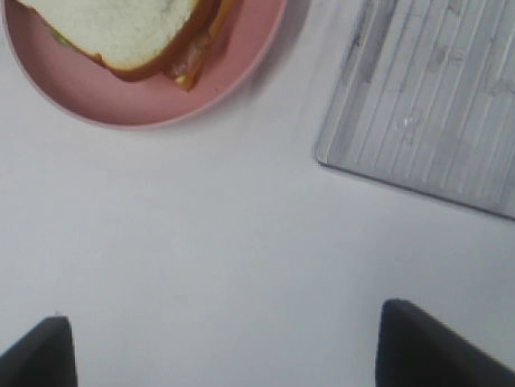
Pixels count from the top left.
### What's the depth to the sandwich at column 119, row 0? In cm, please. Digits only.
35.3

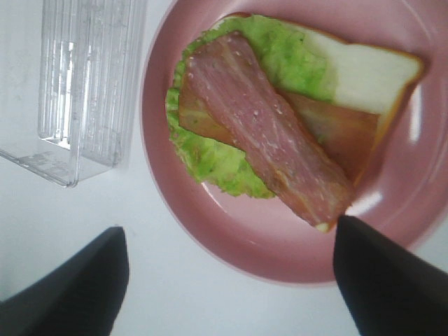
### What's the depth to the pink plate at column 280, row 262? In cm, please. Digits only.
23.1

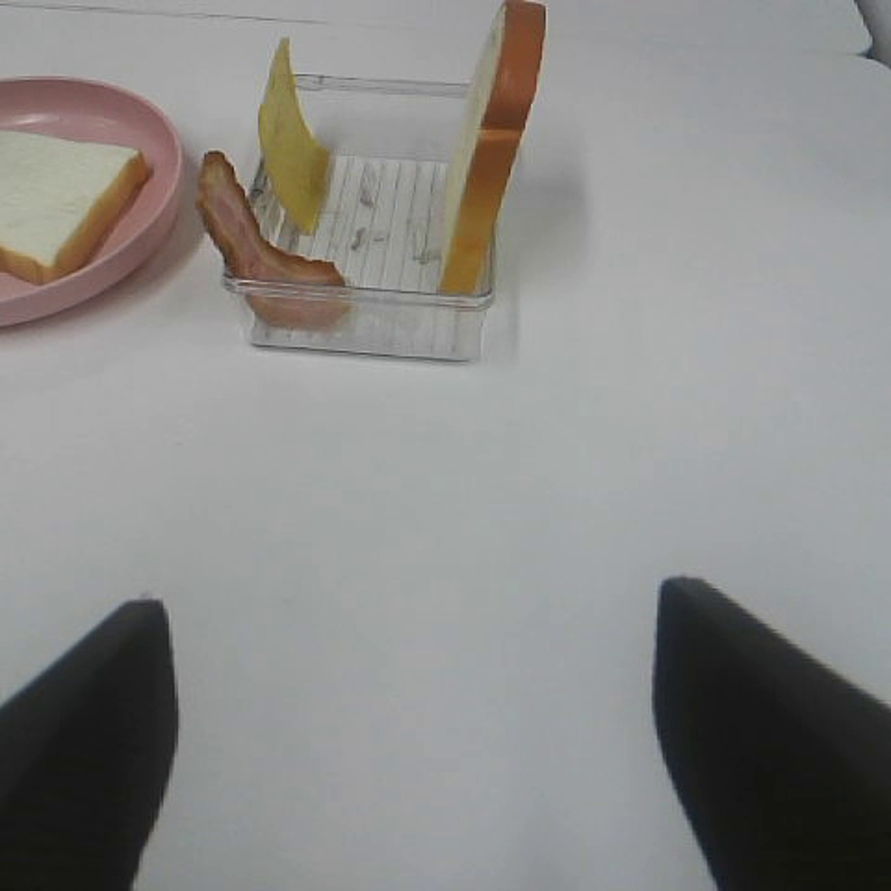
### What's the depth to the upright bread slice at column 483, row 167? In cm, please. Digits only.
43.0

